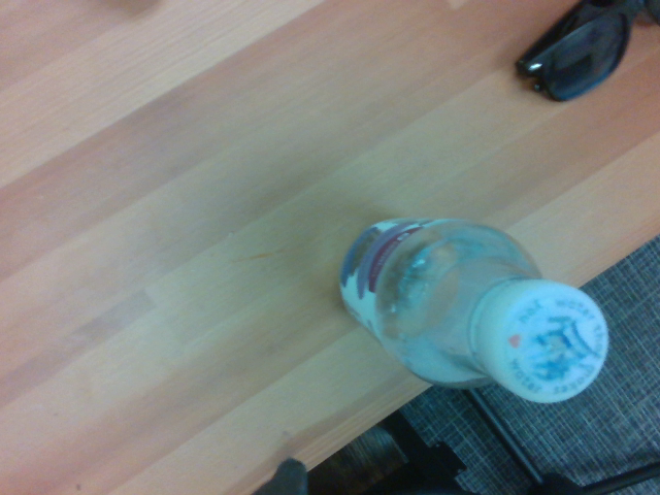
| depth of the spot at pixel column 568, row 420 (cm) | 110.6 |
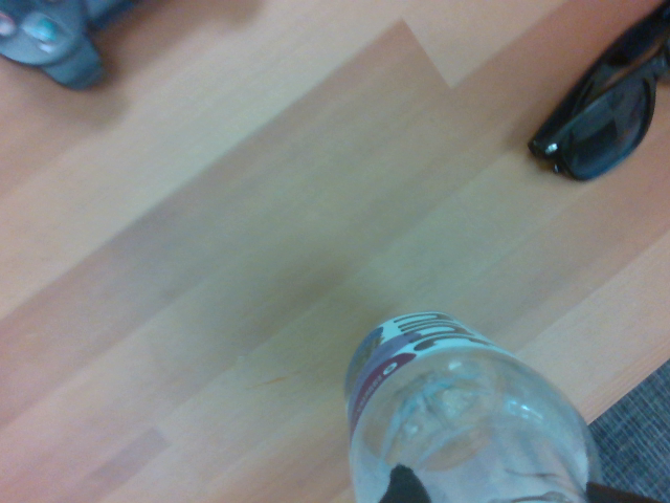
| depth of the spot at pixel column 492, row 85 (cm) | 35.9 |
